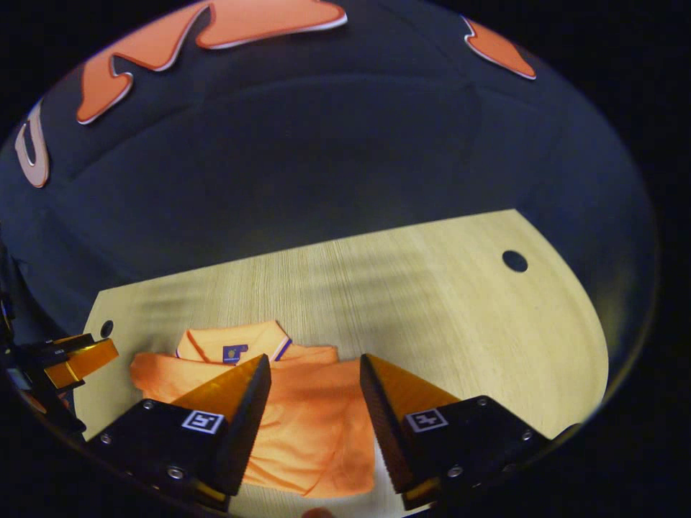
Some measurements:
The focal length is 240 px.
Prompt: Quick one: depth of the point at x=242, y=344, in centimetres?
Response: Around 25.0 cm.

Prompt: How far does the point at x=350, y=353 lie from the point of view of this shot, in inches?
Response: Around 9.5 in.

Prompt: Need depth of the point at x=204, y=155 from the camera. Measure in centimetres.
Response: Around 21.5 cm.

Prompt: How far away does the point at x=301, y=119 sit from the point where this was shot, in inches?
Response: Around 8.2 in.

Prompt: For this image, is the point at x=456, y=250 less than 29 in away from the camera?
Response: Yes.

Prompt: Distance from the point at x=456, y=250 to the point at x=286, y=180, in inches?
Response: Around 11.1 in.

